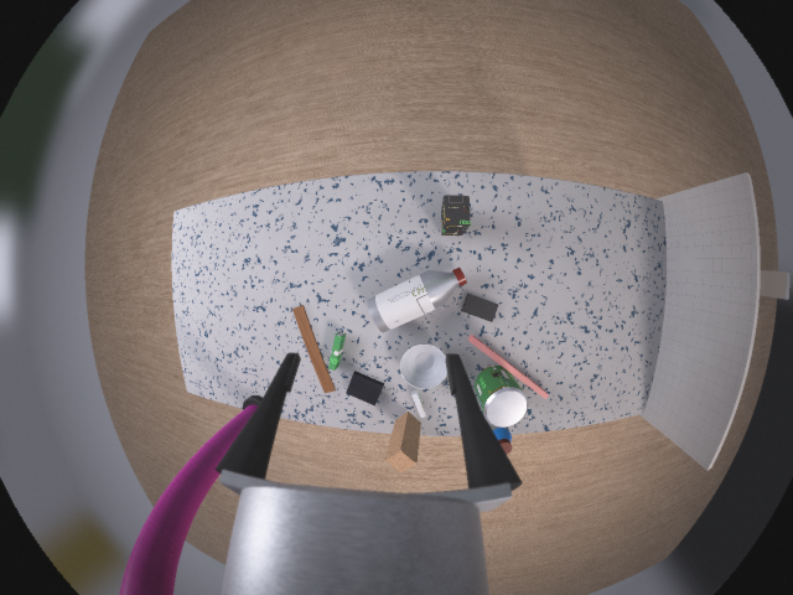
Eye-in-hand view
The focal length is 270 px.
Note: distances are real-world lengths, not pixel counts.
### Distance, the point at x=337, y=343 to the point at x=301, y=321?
9 cm

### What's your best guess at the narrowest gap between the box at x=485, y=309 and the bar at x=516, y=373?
3 cm

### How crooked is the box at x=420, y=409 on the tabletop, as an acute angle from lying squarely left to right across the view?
69 deg

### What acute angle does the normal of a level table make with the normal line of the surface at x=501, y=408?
0 deg

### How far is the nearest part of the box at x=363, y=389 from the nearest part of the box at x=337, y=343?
3 cm

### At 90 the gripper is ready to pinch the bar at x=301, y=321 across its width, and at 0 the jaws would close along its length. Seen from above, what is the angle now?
71 deg

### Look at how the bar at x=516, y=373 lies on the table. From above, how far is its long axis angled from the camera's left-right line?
36 deg

